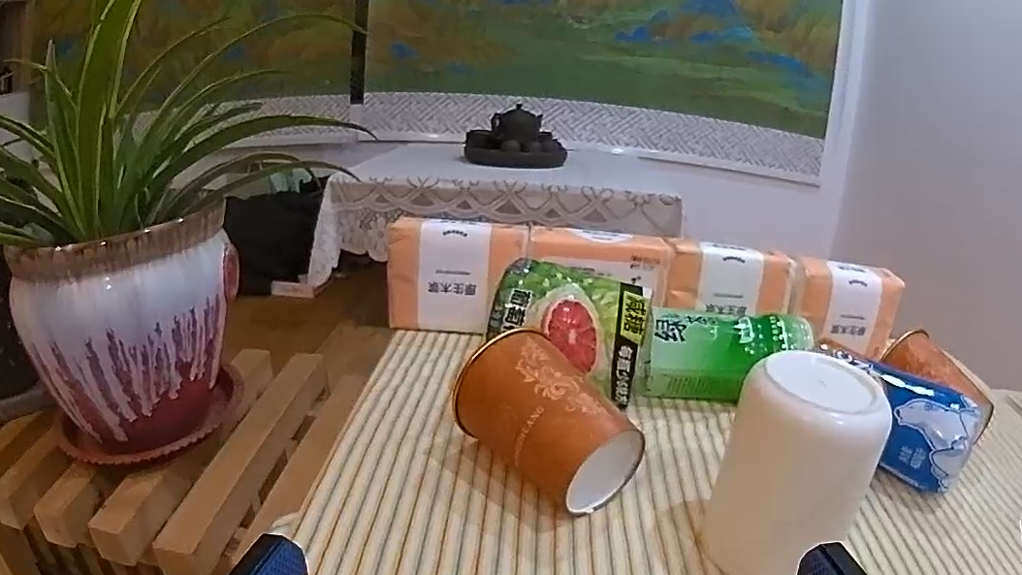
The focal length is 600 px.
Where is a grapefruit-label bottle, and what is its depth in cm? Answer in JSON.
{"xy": [560, 315], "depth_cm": 37.3}
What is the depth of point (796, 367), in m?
0.258
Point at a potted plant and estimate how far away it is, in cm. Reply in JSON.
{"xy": [124, 325], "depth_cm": 26.7}
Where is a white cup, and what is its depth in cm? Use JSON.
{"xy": [793, 470], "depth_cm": 23.4}
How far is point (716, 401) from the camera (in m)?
0.423
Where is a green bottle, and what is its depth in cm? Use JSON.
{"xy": [706, 354], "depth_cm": 39.8}
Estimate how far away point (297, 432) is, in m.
0.404
